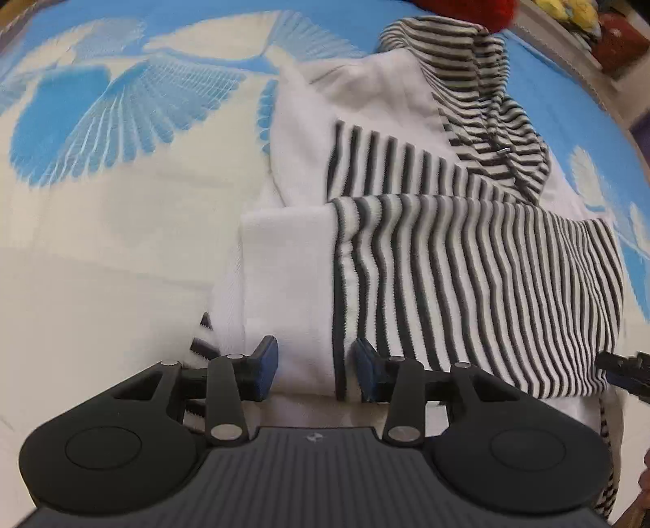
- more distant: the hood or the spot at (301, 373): the hood
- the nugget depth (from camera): not found
